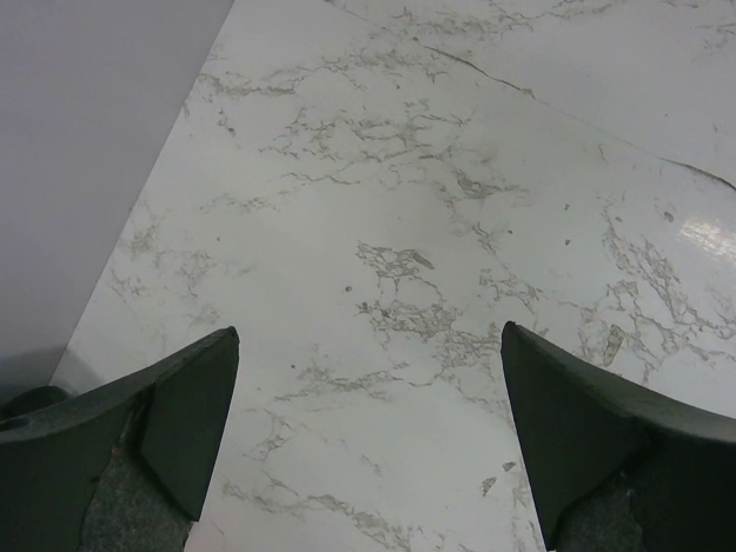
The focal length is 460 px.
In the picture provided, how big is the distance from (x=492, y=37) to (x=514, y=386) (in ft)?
0.905

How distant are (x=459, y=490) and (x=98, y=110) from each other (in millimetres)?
398

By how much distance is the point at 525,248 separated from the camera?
1.017ft

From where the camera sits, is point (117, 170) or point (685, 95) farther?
point (117, 170)

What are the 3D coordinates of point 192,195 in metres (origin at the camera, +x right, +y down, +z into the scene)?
(-0.158, -0.072, 0.416)

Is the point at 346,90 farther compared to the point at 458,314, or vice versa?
the point at 346,90

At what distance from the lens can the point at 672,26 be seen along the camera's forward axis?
0.922 feet

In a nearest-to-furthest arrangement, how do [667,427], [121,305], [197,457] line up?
1. [667,427]
2. [197,457]
3. [121,305]

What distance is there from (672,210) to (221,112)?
35.5 cm

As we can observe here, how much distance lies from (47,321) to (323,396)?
283 millimetres

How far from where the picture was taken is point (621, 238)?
289mm

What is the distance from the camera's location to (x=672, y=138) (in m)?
0.280

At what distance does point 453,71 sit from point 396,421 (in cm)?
25.9

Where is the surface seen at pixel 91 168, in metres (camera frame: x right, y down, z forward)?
(-0.232, -0.090, 0.387)

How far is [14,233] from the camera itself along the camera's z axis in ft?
1.200

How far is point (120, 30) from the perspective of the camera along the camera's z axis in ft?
1.128

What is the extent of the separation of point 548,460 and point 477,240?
0.225m

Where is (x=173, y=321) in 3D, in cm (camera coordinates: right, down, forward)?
(-17.7, 4.2, 42.1)

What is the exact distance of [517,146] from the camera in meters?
0.314

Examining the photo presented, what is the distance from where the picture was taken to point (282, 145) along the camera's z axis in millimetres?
382

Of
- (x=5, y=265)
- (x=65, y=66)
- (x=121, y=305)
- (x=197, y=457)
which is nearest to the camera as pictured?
(x=197, y=457)

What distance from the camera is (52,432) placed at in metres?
0.069

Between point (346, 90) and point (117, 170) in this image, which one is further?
point (117, 170)
